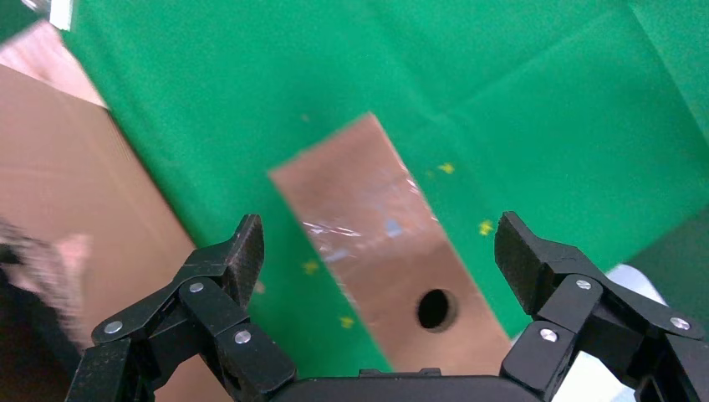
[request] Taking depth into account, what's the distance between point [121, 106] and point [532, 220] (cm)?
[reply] 45.7
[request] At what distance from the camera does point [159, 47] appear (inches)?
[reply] 14.0
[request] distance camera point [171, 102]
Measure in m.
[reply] 0.361
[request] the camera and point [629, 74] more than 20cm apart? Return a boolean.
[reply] true
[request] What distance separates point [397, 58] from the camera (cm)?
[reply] 38.6
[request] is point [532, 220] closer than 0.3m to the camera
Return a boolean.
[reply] false
